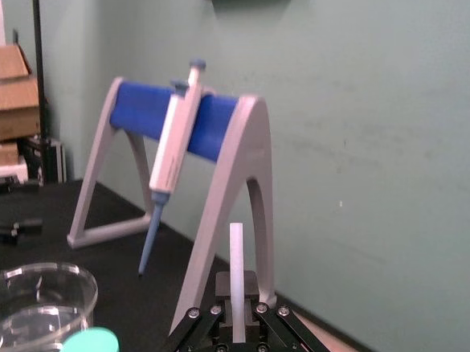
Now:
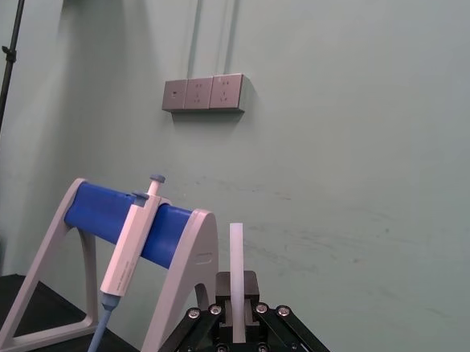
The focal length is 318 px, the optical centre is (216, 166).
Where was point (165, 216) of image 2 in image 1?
[210, 108]
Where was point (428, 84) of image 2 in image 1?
out of view
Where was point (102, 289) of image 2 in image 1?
[151, 186]
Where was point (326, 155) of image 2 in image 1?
[401, 30]
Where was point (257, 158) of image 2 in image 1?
[313, 44]
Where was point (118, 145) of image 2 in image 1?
[159, 46]
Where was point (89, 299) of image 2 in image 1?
[146, 198]
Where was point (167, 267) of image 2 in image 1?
[215, 160]
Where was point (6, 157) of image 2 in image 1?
[56, 72]
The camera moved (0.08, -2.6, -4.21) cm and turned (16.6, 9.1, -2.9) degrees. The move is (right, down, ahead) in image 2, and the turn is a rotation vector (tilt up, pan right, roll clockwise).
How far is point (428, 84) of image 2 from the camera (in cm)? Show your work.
Same point in image 1: out of view, so can't triangulate
Depth: about 58.0 cm
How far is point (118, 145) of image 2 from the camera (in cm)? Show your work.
Same point in image 1: (159, 46)
Lens distortion: small
Without the rotation = (159, 46) rotated by (-16.6, -9.1, 2.9) degrees = (114, 137)
Parallax in y = 137 - 145 = -8 px, too small to triangulate
Depth: about 108.1 cm
